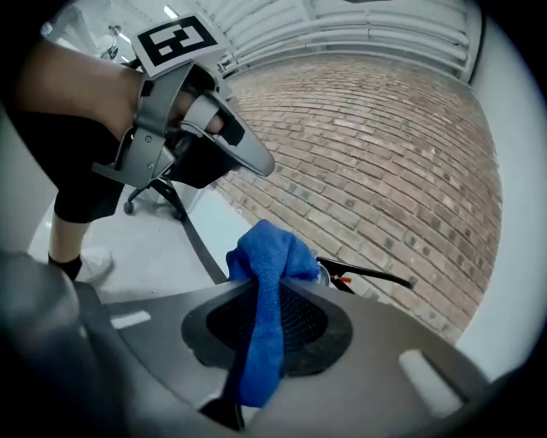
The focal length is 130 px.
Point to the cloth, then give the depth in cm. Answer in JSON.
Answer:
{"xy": [267, 257], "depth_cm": 10.6}

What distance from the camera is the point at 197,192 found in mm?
865

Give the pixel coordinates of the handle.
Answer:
(363, 274)

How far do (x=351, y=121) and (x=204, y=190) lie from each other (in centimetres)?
99.8

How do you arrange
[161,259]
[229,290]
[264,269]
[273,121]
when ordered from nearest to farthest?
1. [229,290]
2. [264,269]
3. [161,259]
4. [273,121]

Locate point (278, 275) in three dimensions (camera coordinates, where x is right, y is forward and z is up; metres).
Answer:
(0.006, 0.101, -0.051)

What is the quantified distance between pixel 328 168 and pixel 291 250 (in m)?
0.53

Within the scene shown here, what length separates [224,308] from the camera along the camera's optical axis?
6.2 centimetres

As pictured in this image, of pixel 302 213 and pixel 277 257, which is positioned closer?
pixel 277 257

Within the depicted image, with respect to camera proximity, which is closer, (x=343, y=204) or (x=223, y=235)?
(x=343, y=204)

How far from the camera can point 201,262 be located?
0.64 metres

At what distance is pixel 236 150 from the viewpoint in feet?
0.34

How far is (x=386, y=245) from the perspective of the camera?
0.35 metres

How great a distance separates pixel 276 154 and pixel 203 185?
628mm

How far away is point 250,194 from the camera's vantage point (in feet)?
2.24

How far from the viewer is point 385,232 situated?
366 mm

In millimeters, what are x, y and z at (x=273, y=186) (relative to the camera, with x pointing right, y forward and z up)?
(10, 632, 143)

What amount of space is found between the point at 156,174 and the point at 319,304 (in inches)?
6.11

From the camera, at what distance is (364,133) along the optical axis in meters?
0.48
